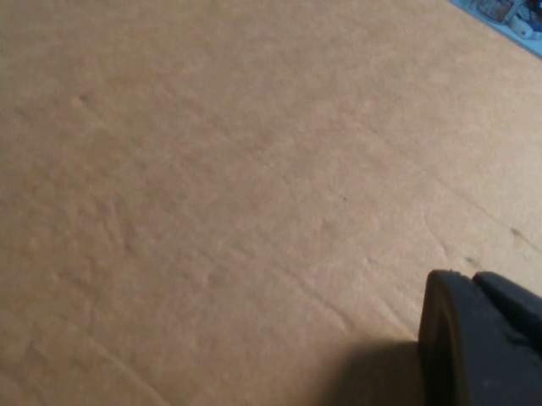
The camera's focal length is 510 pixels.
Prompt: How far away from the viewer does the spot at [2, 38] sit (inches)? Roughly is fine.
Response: ~10 inches

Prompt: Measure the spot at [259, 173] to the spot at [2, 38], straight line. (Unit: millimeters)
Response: ~137 millimeters

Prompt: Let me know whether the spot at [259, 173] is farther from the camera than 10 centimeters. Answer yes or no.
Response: yes

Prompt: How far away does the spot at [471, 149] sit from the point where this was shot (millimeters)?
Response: ~290 millimeters

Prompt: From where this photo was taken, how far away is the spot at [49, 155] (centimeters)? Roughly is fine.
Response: ~21 centimeters

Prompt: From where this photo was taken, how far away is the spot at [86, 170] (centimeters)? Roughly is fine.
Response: ~21 centimeters

